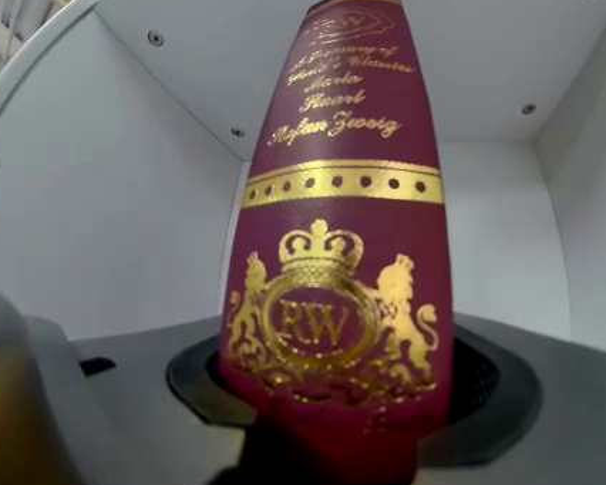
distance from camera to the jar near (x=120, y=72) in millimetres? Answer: jar not visible
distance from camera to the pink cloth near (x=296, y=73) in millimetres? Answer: can't see any pink cloth
Where in the image do you see the white shelf, and how far from the camera (in millimetres)? Answer: (x=528, y=218), 138 millimetres
Where in the image can you see the red book? Answer: (x=342, y=218)
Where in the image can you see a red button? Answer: not in frame
